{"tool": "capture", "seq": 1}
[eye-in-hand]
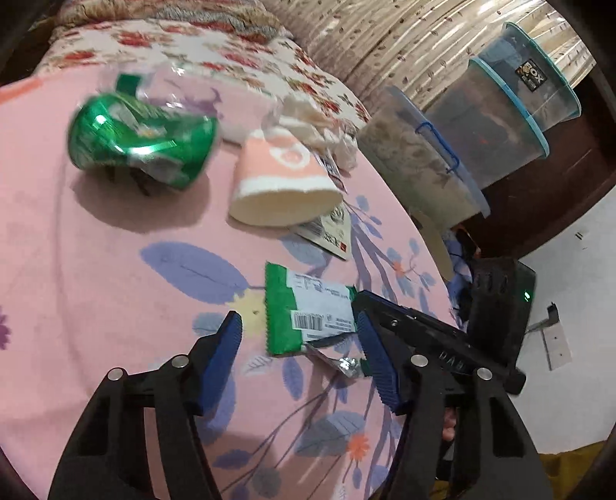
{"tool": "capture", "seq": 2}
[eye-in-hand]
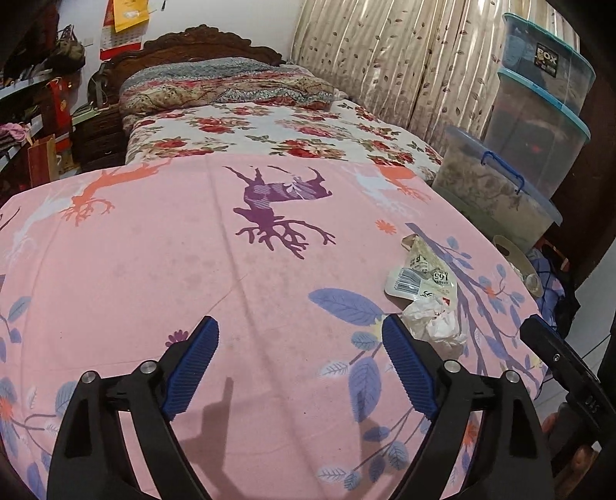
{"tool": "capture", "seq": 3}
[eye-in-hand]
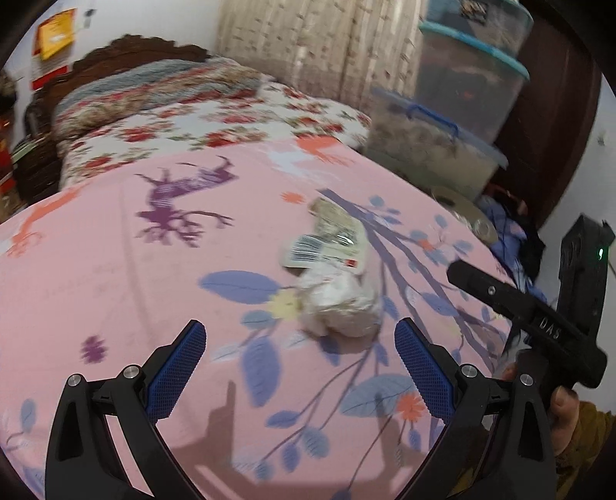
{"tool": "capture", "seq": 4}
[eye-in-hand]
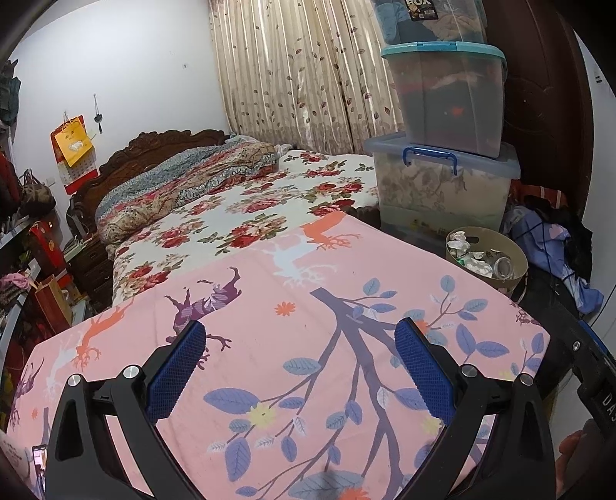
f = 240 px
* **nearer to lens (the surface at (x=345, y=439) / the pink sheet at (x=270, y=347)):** surface at (x=345, y=439)
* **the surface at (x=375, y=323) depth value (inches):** 12
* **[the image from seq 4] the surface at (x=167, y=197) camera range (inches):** 51
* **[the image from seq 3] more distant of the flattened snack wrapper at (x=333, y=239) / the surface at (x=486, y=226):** surface at (x=486, y=226)
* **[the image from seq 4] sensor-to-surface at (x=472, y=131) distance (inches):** 17
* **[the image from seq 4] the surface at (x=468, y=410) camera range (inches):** 2
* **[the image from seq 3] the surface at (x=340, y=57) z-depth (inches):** 42
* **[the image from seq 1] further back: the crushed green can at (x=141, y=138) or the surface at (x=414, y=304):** surface at (x=414, y=304)
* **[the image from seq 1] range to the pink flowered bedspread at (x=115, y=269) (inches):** 4
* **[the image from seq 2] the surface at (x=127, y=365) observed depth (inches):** 5
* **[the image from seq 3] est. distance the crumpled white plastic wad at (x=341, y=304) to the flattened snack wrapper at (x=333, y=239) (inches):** 4
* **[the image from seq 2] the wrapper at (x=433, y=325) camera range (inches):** 6
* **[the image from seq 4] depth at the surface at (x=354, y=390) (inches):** 9
